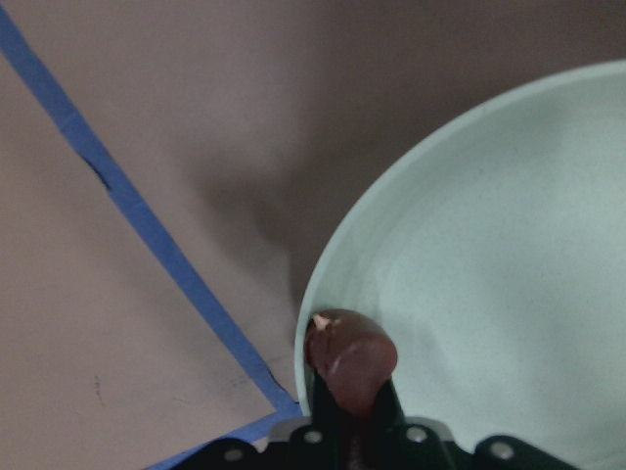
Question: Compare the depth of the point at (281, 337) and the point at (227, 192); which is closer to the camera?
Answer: The point at (227, 192)

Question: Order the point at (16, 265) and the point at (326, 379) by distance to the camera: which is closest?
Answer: The point at (326, 379)

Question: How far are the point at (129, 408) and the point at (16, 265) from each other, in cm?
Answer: 7.9 cm

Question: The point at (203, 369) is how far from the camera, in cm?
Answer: 19.3 cm

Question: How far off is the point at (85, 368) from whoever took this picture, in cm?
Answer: 19.5 cm

